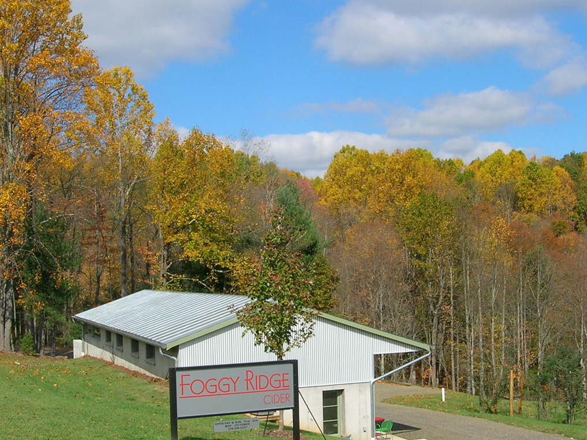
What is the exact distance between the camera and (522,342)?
43.3m

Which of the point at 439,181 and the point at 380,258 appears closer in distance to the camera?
the point at 380,258

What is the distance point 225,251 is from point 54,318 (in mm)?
12068

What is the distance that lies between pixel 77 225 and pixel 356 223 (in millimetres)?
21309

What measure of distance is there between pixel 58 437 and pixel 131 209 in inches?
1292

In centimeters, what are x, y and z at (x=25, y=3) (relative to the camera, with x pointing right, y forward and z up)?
(-1081, 2689, 874)

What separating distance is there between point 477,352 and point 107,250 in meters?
27.6

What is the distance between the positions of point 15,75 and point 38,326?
979 inches

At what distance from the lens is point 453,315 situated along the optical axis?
151 feet

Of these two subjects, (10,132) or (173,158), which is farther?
(173,158)

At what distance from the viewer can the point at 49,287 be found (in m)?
38.7

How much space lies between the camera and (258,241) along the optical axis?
131 ft

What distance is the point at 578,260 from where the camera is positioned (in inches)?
1893

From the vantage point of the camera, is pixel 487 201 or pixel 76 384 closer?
pixel 76 384

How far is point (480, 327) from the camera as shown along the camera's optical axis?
42719mm

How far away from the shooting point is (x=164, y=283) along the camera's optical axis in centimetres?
3803

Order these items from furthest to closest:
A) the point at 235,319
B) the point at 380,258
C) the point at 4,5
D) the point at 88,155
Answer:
the point at 380,258
the point at 88,155
the point at 4,5
the point at 235,319

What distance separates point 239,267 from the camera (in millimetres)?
14462

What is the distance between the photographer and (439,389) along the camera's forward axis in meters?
39.9

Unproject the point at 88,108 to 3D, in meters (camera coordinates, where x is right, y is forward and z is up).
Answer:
(-9.50, 30.72, 5.16)

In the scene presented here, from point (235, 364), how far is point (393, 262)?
3630 centimetres

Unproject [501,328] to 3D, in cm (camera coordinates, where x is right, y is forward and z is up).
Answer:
(1394, 4313, -728)

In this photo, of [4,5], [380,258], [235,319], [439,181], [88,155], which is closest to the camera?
[235,319]
